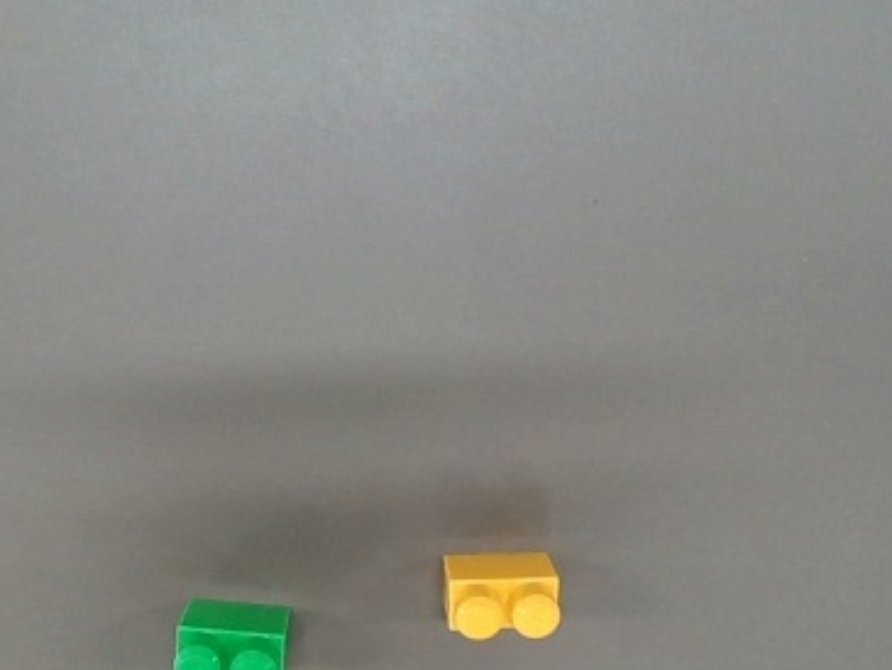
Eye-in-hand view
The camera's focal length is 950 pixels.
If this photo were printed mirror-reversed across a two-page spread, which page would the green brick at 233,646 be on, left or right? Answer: right
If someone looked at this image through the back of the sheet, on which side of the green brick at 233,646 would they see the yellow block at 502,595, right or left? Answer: left
